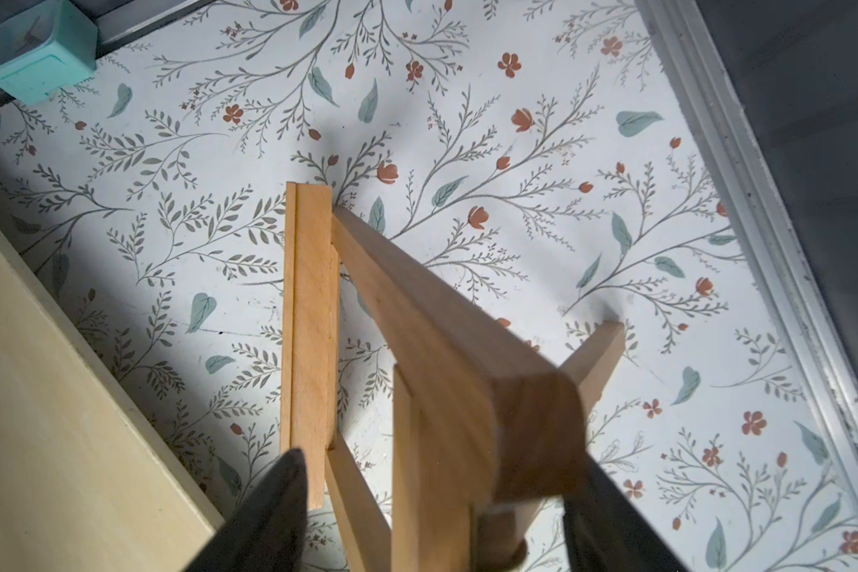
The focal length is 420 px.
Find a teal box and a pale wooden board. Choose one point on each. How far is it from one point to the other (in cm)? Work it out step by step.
Teal box: at (44, 44), depth ≈ 29.2 cm
Pale wooden board: at (27, 512), depth ≈ 26.6 cm
Offset across the image ≈ 29.0 cm
Depth offset = 29.2 - 26.6 = 2.6 cm
Total distance = √(offset across the image² + depth offset²) = √(29.0² + 2.6²) = 29.1 cm
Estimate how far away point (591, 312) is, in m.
0.30
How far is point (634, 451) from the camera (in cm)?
29.3
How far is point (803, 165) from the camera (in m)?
0.30
